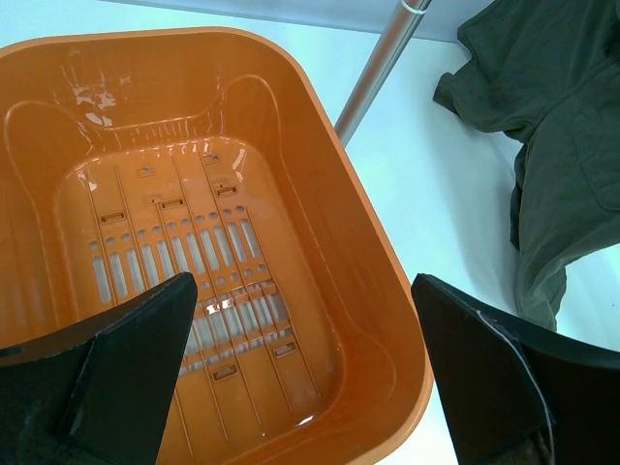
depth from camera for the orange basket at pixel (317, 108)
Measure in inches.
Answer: 13.4 in
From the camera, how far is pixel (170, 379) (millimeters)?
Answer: 123 mm
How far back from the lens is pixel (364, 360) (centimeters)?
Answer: 35.8 cm
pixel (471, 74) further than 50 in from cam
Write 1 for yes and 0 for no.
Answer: 0
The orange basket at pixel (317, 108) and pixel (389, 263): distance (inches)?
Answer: 6.1 in
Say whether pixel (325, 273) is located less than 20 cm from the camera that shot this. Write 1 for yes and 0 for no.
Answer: 0
